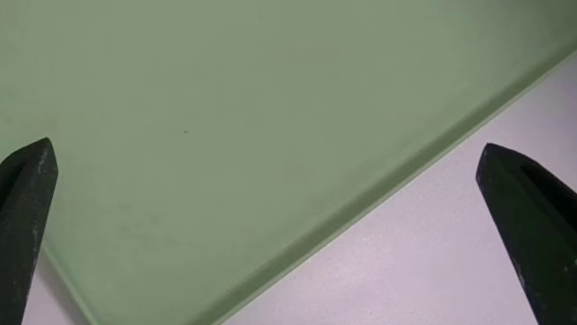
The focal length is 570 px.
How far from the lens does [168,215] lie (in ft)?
0.902

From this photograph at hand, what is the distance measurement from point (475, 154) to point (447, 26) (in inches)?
3.12

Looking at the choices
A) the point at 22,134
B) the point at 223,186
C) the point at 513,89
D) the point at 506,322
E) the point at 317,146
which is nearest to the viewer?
the point at 22,134

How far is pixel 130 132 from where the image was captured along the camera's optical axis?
275 mm

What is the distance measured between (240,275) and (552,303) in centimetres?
19.7

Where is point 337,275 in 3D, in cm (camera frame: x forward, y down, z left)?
(30.6, 6.0, -2.5)

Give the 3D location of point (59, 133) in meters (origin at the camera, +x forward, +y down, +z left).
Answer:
(0.262, -0.014, 0.110)

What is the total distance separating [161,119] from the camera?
282 millimetres

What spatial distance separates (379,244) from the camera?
0.319 metres

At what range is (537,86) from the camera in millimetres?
379

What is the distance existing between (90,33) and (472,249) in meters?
0.243

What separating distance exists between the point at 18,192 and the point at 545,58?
0.364m

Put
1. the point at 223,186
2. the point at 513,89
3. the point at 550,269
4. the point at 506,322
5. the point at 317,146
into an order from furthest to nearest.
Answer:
1. the point at 513,89
2. the point at 506,322
3. the point at 317,146
4. the point at 223,186
5. the point at 550,269

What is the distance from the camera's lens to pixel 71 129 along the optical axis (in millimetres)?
265

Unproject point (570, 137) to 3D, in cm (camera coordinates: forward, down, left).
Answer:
(38.2, -1.6, -17.7)

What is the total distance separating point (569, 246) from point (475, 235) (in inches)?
10.12

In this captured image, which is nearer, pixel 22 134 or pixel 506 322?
pixel 22 134

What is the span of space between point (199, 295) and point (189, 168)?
6.3cm

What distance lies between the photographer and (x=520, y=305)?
13.62 inches

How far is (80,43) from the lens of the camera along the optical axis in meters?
0.274

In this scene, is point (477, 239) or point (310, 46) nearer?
point (310, 46)

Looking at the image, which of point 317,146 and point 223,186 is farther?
point 317,146

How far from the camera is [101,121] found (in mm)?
271
